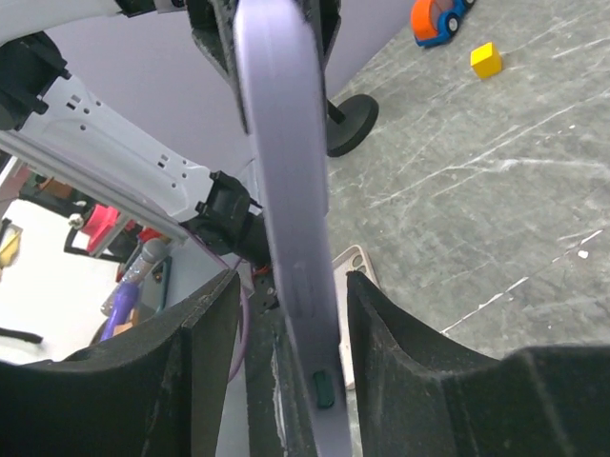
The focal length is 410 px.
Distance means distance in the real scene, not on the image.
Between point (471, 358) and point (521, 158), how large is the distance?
369 millimetres

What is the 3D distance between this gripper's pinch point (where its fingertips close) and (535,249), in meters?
0.265

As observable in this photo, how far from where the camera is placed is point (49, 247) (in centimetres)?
262.8

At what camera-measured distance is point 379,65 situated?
67.3 cm

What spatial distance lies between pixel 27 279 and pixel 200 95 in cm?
233.9

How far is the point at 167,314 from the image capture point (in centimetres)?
10.0

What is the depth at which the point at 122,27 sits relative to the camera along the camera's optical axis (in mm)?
652

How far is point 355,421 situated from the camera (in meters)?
0.373

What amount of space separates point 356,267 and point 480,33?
1.118ft

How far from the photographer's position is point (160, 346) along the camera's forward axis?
80mm

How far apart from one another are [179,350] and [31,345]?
276.3 cm

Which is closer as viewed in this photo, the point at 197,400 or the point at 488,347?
the point at 197,400

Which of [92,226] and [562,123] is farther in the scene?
[92,226]

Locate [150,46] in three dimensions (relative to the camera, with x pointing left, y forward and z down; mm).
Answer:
(255, 676, -300)

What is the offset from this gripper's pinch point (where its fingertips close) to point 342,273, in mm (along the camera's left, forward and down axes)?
(-48, 332, 35)

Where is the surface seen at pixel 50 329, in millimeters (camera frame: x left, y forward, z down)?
(1465, 2378, 585)

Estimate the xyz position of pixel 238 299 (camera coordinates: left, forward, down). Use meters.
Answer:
(0.024, 0.150, 0.026)

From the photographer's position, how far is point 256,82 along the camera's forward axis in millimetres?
68

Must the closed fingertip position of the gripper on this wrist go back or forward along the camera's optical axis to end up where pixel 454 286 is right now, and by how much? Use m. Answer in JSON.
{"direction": "forward", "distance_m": 0.221}

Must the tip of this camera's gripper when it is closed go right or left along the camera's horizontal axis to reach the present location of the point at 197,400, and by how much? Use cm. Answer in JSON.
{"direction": "left", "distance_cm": 2.0}

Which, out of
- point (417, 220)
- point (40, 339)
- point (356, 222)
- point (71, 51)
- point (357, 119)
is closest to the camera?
point (417, 220)

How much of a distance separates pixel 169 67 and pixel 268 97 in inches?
28.23

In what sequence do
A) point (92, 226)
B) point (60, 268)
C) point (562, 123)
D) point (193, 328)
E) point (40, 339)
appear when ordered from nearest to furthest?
1. point (193, 328)
2. point (562, 123)
3. point (92, 226)
4. point (40, 339)
5. point (60, 268)

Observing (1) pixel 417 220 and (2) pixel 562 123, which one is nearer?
(2) pixel 562 123

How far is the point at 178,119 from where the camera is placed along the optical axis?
76.2 cm

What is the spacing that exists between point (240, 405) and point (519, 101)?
18.17 inches

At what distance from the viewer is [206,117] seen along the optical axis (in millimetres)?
770
